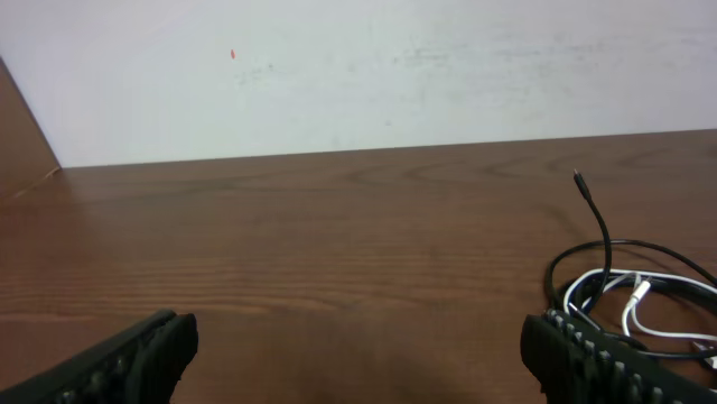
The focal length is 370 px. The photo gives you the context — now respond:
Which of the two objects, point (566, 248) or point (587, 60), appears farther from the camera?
point (587, 60)

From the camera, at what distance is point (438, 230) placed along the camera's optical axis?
1.343ft

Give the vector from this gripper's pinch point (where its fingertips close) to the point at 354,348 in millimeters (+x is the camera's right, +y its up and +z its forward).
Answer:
(-4, -80, 189)

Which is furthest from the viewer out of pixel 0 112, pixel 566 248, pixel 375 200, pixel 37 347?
pixel 0 112

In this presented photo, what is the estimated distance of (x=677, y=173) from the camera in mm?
484

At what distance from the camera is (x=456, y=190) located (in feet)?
1.586

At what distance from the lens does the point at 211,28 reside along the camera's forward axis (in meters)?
0.525

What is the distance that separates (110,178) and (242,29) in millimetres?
323

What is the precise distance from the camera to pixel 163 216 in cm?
47.5

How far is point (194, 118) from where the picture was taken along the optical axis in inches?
23.37

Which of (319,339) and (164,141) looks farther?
(164,141)

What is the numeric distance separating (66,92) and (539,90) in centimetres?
74.9

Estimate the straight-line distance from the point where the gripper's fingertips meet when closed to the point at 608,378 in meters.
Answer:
0.055

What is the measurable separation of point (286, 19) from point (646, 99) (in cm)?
57.8

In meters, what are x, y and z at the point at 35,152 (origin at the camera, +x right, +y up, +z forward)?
(-0.537, 0.083, 0.593)

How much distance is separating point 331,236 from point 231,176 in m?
0.236

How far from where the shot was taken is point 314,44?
0.535 m

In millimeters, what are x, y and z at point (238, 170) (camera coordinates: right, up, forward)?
(-196, 52, 580)

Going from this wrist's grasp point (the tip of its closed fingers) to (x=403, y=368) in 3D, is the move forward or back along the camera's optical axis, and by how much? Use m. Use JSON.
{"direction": "forward", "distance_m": 0.171}

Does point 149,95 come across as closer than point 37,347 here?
No

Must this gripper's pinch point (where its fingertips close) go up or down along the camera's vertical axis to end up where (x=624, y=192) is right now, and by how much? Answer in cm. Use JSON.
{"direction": "up", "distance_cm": 4.6}

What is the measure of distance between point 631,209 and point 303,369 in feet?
1.329

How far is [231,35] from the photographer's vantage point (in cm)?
52.9

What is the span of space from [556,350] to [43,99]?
0.769m

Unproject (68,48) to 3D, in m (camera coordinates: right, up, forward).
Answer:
(-0.438, 0.230, 0.540)

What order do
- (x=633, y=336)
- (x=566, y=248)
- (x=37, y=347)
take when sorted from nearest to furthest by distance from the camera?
(x=633, y=336) → (x=37, y=347) → (x=566, y=248)

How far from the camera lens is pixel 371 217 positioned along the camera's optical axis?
0.441m
